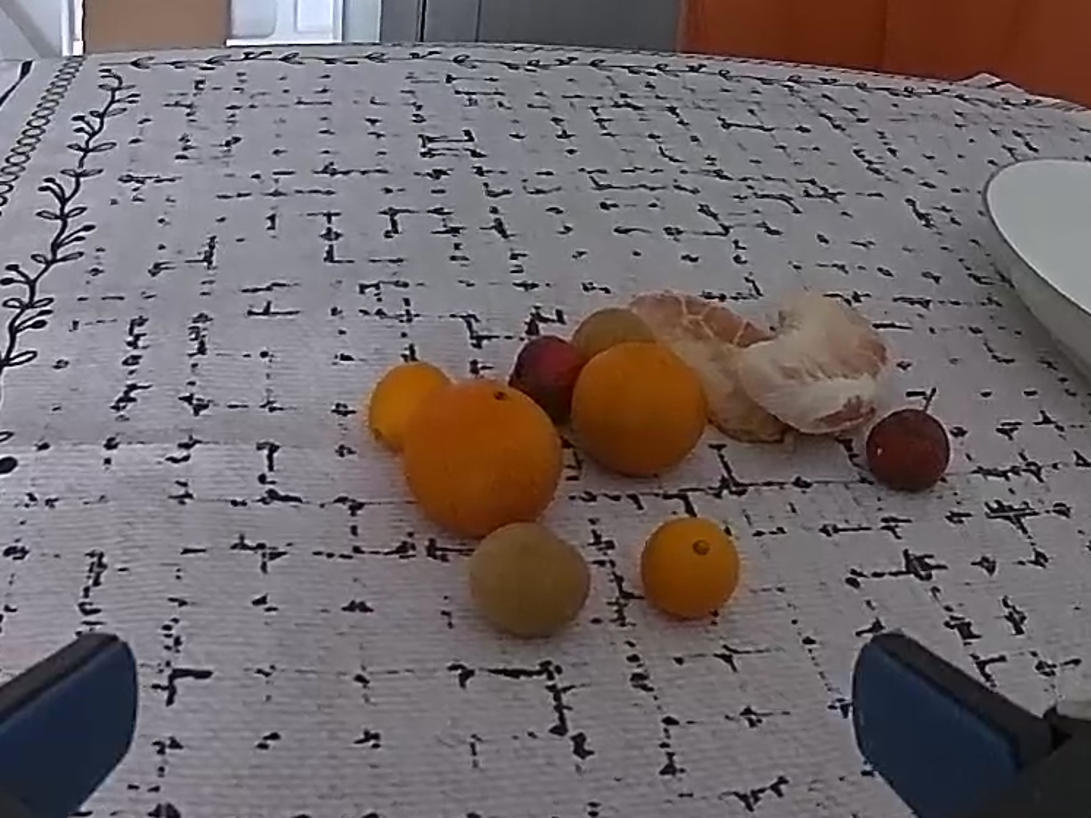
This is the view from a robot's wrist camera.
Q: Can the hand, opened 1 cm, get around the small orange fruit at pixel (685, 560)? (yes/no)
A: No.
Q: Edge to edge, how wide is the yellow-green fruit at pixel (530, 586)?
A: 2.8 cm.
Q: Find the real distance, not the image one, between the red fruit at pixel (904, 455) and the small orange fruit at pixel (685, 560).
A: 9.2 cm.
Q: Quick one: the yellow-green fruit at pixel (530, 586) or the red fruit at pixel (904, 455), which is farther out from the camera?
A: The red fruit.
